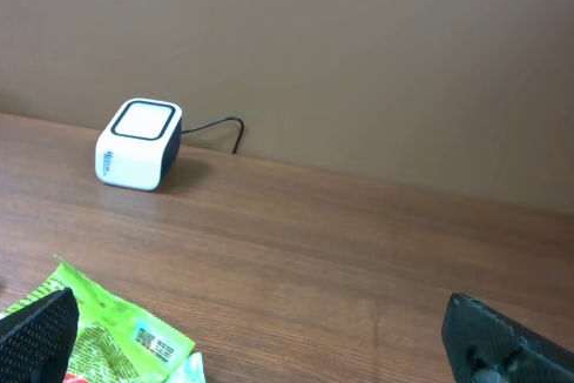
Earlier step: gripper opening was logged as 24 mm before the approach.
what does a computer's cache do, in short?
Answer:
It keeps frequently used data close at hand so it can be accessed faster.
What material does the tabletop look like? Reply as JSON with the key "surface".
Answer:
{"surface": "wood"}
how far is the barcode label seen at <153, 342> in front of gripper along the direction its pointing
Answer:
11.8 centimetres.
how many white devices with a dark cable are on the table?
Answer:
There is one white device with a dark cable.
The barcode label seen at <153, 342> sideways from the fingers: how far?
Answer:
Left 7.6 centimetres.
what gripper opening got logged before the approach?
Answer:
24 mm
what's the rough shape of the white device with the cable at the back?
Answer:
a rounded cube
